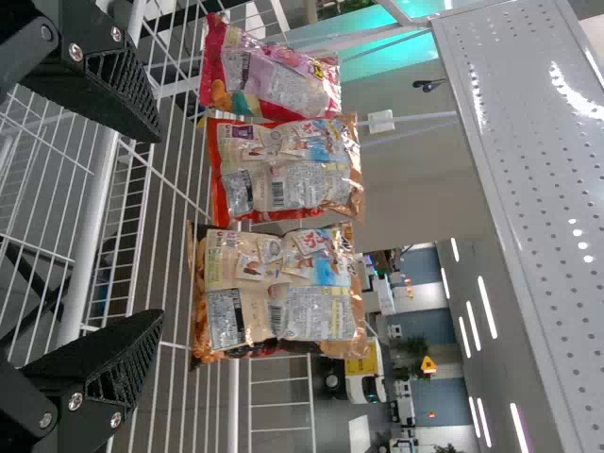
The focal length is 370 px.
Query: Determine whether pixel (523,97) is positioned farther from the camera than pixel (211,261). Answer in JSON.
Result: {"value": true}
Query: what depth is pixel (282,289) at
Report lengths in millimetres. Answer in JSON.
Result: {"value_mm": 407}
Query: depth of pixel (429,52)
Report lengths in millimetres. Answer in JSON.
Result: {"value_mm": 1850}
